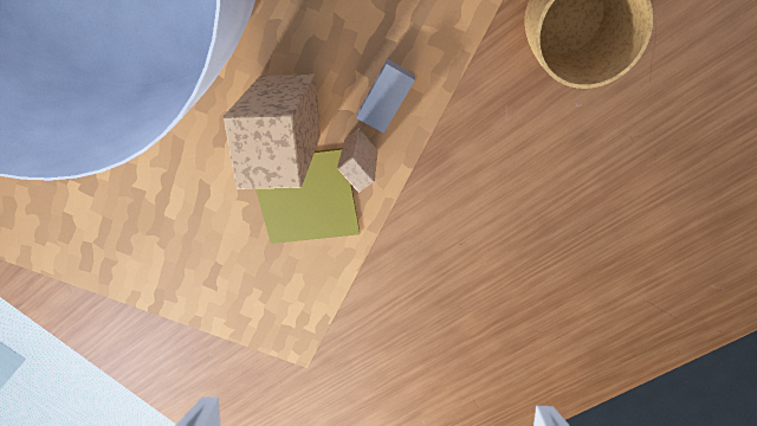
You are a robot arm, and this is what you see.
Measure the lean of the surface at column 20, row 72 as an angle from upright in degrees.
8
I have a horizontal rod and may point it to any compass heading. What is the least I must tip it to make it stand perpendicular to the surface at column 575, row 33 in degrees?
90
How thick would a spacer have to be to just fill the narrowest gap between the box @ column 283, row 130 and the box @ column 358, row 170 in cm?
1.8
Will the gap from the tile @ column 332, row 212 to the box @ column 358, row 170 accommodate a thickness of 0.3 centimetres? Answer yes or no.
Yes.
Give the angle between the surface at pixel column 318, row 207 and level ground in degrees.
0
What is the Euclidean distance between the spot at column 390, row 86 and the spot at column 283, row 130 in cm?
9.5
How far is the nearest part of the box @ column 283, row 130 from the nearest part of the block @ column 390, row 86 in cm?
2.8
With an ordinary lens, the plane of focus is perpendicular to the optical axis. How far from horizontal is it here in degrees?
29
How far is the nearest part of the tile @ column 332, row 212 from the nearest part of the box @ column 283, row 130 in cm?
1.2
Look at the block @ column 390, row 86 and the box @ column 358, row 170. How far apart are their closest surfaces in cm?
1.0
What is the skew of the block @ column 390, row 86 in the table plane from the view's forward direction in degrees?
25
